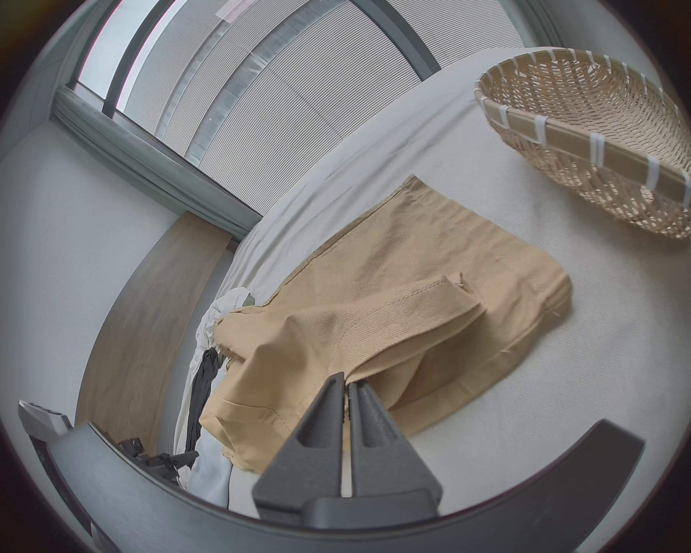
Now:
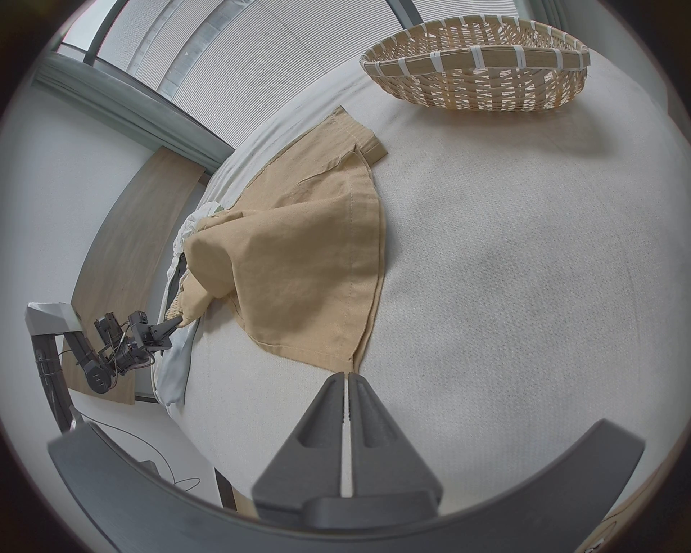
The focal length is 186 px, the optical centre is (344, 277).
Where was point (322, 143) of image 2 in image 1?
[410, 241]
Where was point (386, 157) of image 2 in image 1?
[574, 313]
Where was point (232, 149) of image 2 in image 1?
[260, 216]
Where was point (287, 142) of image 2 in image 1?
[334, 223]
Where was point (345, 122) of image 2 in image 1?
[440, 206]
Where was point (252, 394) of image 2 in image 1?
out of view
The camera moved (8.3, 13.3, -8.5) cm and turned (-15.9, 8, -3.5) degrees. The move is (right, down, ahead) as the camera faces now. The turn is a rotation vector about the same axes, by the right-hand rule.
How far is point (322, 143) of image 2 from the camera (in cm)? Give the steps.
Same point in image 1: (410, 241)
Lens distortion: too large to triangulate
Depth by eye ≈ 26.3 cm
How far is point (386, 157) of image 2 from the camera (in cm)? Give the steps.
Same point in image 1: (574, 313)
Lens distortion: too large to triangulate
Depth by eye ≈ 17.1 cm
